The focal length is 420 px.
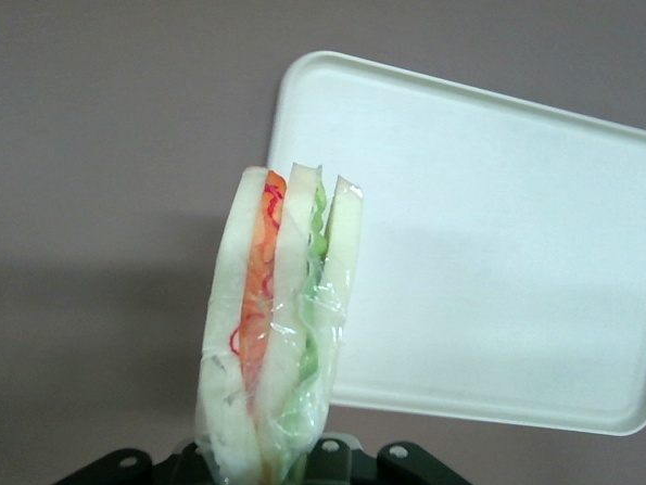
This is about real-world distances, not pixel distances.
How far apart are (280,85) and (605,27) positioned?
27.4 cm

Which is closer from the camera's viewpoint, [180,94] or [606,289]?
[180,94]

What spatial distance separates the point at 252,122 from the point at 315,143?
1.96 inches

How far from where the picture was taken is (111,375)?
0.317m

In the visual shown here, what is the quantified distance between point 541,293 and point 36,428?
414 mm

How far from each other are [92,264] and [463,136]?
0.986 feet

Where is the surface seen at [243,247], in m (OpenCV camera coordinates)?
(-0.022, 0.002, 0.118)

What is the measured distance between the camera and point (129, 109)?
30.6 cm

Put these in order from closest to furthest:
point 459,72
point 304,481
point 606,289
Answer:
point 304,481, point 459,72, point 606,289

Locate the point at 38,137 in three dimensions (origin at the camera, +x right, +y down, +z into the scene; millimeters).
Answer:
(-201, -74, 299)

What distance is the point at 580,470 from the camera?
14.83 inches

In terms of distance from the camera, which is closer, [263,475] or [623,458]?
[263,475]

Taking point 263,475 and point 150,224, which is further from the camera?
point 150,224

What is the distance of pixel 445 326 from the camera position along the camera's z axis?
348 mm

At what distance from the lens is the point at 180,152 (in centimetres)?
31.3

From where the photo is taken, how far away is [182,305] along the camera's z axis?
1.052 feet

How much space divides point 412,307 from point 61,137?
0.292 m

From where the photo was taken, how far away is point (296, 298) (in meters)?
0.114

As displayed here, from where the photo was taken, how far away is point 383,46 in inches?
12.83

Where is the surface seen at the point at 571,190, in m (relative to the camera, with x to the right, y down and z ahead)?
(0.210, -0.044, 0.353)

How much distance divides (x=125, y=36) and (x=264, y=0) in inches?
4.06

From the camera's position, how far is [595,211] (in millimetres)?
357

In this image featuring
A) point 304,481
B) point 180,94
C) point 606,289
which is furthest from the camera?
point 606,289
